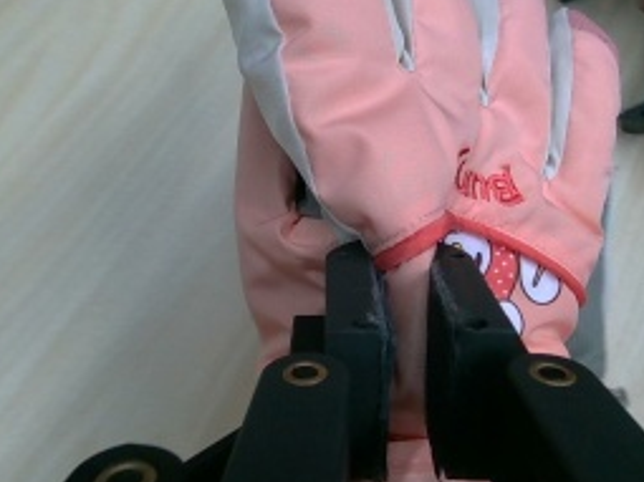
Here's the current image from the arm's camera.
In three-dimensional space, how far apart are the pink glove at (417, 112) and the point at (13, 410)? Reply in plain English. Approximately 7.3 inches.
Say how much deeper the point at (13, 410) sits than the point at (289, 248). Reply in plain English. Estimated 3.5 inches.
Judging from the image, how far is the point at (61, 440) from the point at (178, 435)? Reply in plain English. It comes to 1.6 inches.
